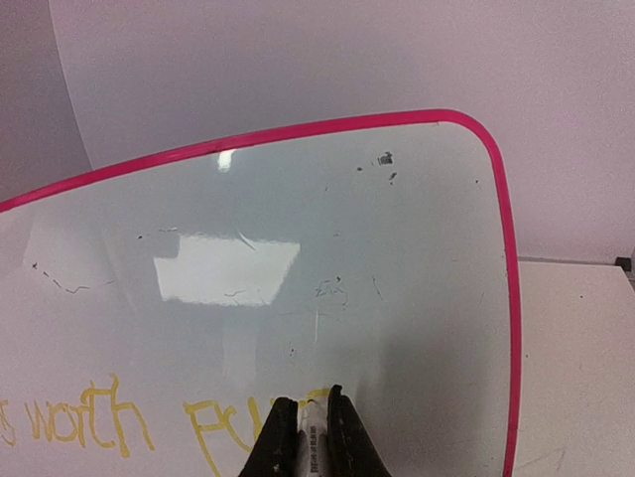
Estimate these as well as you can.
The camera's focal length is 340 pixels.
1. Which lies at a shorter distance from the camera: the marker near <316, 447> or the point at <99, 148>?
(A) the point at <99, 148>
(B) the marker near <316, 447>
(B) the marker near <316, 447>
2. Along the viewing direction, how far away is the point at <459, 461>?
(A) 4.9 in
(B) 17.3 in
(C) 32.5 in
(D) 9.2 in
(A) 4.9 in
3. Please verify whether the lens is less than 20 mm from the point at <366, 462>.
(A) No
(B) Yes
(A) No
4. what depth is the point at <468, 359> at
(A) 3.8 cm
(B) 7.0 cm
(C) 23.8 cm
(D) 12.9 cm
(D) 12.9 cm
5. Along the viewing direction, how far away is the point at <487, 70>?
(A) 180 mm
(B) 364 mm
(B) 364 mm
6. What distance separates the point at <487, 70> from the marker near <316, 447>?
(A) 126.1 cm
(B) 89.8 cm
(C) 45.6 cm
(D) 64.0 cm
(C) 45.6 cm
